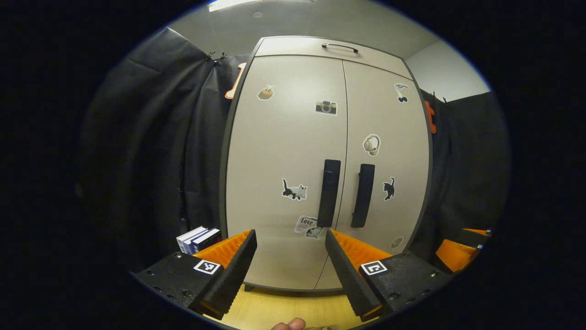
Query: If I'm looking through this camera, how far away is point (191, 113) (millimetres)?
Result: 603
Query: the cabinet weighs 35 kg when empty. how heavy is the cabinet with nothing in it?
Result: 35 kg
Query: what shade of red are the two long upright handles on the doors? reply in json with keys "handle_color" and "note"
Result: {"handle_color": "black", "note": "the long door handles aren't red, they're black"}
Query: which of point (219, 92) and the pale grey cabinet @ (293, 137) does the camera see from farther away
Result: point (219, 92)
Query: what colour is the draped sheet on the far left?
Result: the sheet on the left is black.
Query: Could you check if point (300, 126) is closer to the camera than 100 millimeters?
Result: no
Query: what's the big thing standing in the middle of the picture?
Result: a two-door cabinet
